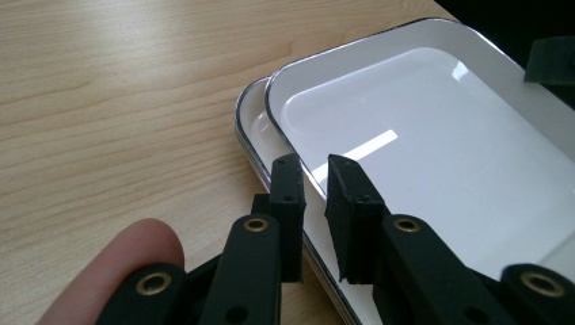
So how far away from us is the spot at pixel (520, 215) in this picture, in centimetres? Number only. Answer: 15.8
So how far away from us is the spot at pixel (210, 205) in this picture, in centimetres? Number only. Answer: 13.9
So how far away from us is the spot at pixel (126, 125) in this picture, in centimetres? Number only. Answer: 15.2
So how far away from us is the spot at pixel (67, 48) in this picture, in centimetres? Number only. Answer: 17.1
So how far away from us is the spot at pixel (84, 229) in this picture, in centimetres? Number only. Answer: 12.1
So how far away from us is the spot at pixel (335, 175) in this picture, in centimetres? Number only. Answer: 8.8
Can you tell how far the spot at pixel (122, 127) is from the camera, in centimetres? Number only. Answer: 15.0
